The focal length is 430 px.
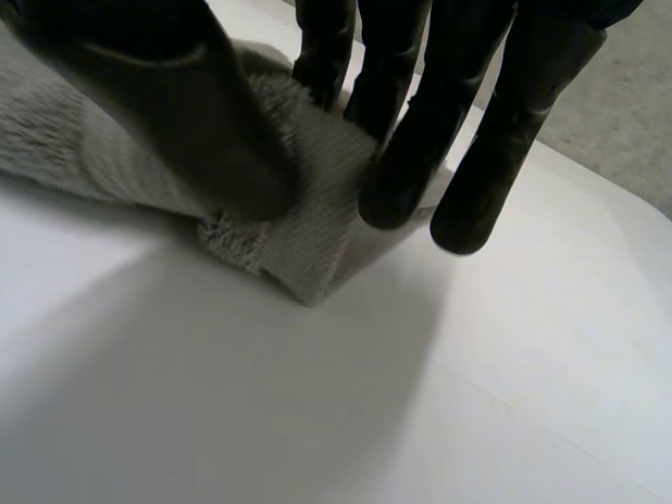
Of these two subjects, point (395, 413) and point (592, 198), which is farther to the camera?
point (592, 198)

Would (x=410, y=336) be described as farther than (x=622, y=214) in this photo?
No

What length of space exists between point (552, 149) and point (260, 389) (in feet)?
1.978

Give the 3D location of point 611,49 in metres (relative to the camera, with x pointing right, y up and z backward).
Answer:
(0.339, 0.250, -0.522)

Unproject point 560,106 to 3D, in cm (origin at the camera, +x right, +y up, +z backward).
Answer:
(29.9, 19.4, -56.8)

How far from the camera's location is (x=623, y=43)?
51.6 centimetres

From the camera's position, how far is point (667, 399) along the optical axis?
0.618 feet

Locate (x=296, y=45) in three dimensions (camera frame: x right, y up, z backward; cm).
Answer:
(-4.2, 21.9, -44.8)

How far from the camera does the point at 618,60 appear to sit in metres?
0.525

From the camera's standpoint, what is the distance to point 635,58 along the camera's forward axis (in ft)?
1.701

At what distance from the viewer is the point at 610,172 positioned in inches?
22.98

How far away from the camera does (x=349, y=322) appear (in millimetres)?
143

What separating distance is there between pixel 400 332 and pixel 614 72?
1.850ft

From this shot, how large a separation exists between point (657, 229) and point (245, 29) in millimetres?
484

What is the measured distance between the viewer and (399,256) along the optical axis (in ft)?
0.607

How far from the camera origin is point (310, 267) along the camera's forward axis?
134 mm

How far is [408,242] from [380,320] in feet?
0.190

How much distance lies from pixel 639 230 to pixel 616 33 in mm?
262

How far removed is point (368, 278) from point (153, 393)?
8.8 centimetres

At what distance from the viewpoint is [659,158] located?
557mm

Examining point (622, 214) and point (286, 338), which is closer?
point (286, 338)
